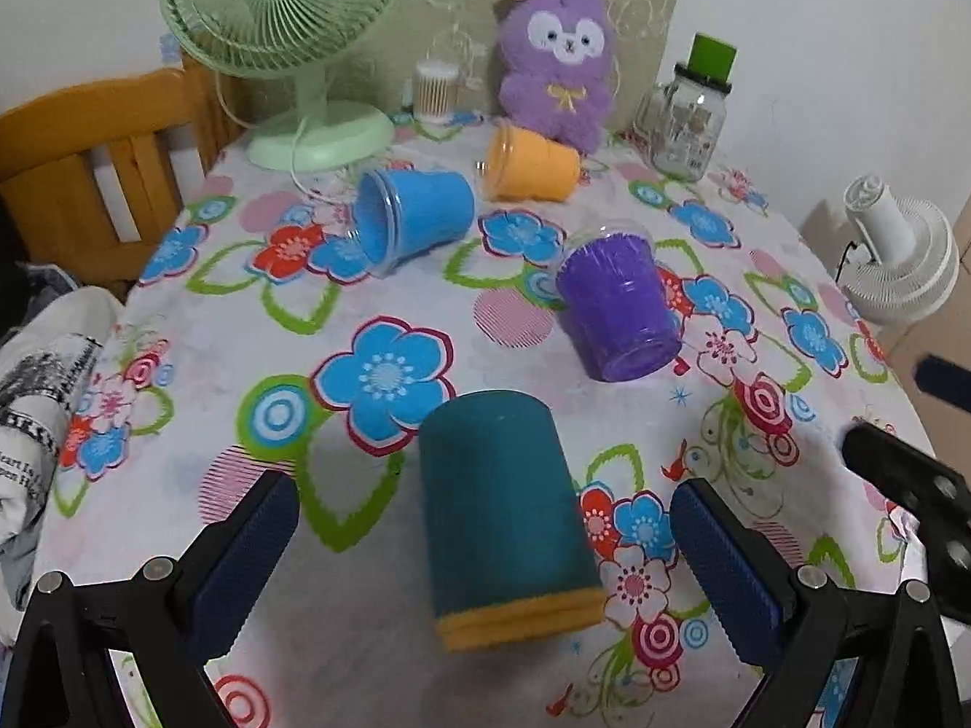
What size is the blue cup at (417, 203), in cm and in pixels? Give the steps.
True span ≈ 9.7 cm
Edges: (352, 232), (468, 181)
Span in pixels = sqrt((468 - 352)^2 + (232 - 181)^2) = 127 px
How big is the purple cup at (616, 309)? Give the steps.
True span ≈ 9.1 cm
Edges: (590, 240), (642, 377)
Span in pixels = sqrt((642 - 590)^2 + (377 - 240)^2) = 147 px
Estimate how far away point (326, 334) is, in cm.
27.6
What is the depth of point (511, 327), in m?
0.296
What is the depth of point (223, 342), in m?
0.262
